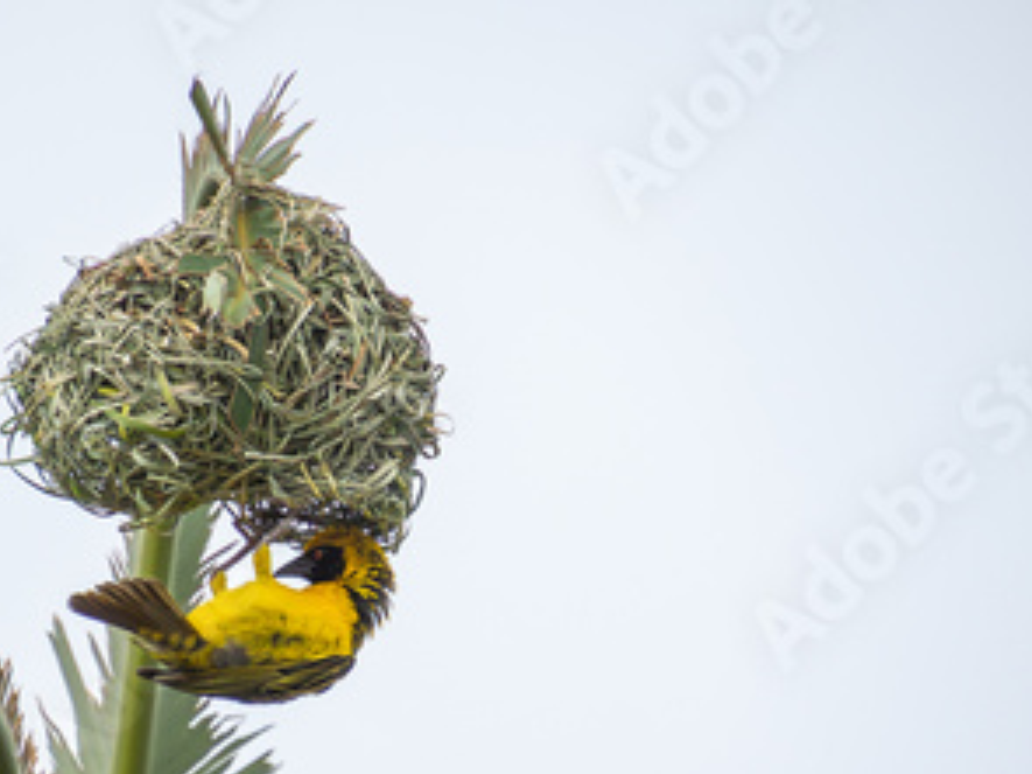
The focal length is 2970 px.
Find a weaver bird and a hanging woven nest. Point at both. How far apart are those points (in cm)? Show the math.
Weaver bird: pixel (257, 621), depth ≈ 116.5 cm
Hanging woven nest: pixel (232, 362), depth ≈ 117.2 cm
Gap in the image plane ≈ 10.3 cm
Depth gap = 117.2 - 116.5 = 0.7 cm
Total distance = √(gap in the image plane² + depth gap²) = √(10.3² + 0.7²) = 10.3 cm
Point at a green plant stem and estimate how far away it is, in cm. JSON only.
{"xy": [131, 761], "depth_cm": 136.1}
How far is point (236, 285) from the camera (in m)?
1.189
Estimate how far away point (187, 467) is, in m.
1.182
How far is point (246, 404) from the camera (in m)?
1.179
